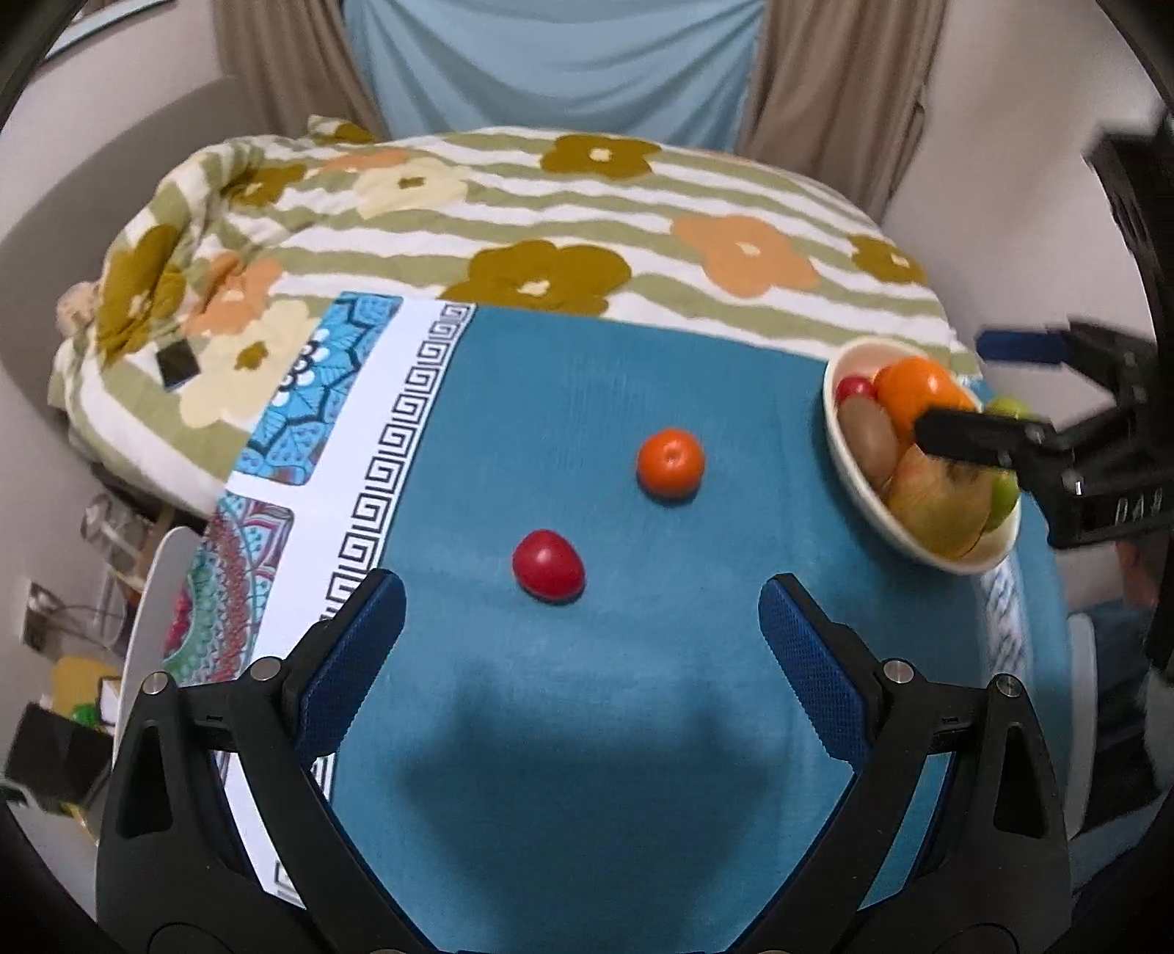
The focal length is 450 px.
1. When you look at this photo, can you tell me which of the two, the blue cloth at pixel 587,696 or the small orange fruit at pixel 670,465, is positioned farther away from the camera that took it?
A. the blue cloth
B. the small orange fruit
B
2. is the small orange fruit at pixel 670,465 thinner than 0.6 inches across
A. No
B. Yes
A
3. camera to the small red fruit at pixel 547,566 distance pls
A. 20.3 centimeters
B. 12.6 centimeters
A
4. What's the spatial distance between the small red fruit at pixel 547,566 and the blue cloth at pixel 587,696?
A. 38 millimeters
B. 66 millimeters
B
